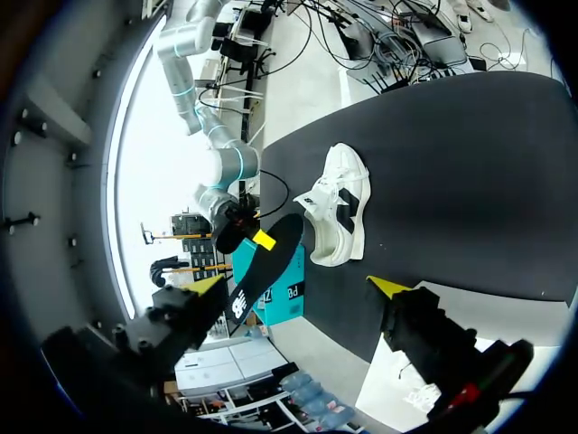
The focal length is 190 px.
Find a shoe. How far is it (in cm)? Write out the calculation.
Position in the image: (336, 201)
Opposite edges: (324, 265), (338, 143)
Span in pixels = √((338 - 324)² + (265 - 143)²) = 123 px
Physical span ≈ 27.9 cm
Depth = focal length · physical span / span in pixels = 190 · 27.9 / 123 = 43.1 cm
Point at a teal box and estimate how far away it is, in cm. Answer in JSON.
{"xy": [280, 305], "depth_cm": 59.9}
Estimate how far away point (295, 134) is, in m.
0.661
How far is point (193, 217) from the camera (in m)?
2.625
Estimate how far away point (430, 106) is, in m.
0.256
